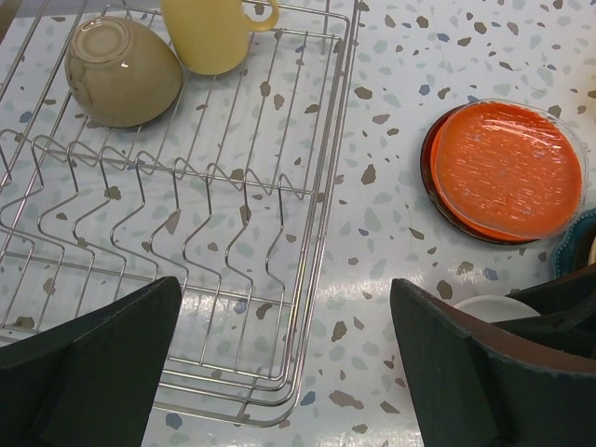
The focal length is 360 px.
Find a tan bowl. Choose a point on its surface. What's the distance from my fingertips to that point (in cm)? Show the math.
Where the fingertips would meet: pixel (283, 286), depth ≈ 14.8 cm
Tan bowl: pixel (121, 69), depth ≈ 32.9 cm
Forward = object depth - fingertip depth = 32.9 - 14.8 = 18.1 cm
Right of the fingertips ≈ -15.9 cm
Down from the fingertips ≈ -16.8 cm
Total distance = sqrt(forward^2 + right^2 + down^2) = sqrt(18.1^2 + (-15.9)^2 + (-16.8)^2) = 29.4 cm
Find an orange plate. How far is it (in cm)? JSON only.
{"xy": [507, 168], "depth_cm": 36.8}
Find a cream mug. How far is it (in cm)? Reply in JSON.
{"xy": [209, 33], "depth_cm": 34.3}
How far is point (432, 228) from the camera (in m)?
0.369
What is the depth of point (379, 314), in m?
0.344
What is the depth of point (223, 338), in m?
0.338
